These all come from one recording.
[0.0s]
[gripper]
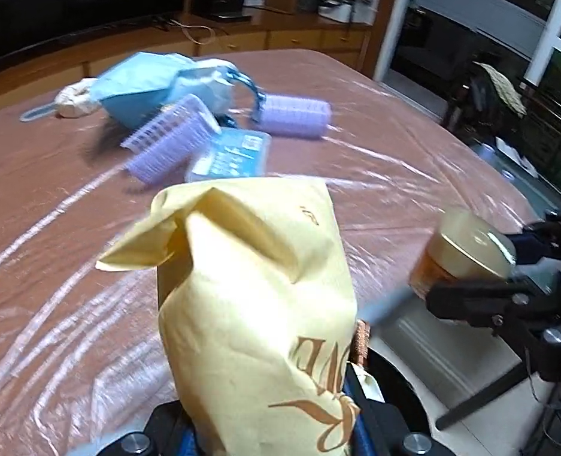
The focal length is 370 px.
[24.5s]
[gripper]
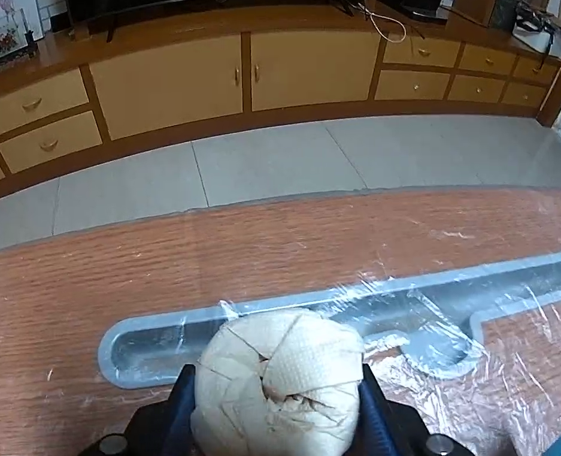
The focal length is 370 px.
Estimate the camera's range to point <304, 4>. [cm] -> 139.7 centimetres
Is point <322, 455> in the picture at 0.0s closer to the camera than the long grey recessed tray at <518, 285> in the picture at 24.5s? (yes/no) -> yes
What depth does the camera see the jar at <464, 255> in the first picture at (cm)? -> 14.5 centimetres
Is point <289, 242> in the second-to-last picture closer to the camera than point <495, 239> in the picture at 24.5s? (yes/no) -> yes
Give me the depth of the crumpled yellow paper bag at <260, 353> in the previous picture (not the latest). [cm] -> 7.4 centimetres
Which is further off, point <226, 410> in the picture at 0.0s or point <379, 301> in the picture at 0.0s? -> point <379, 301> in the picture at 0.0s
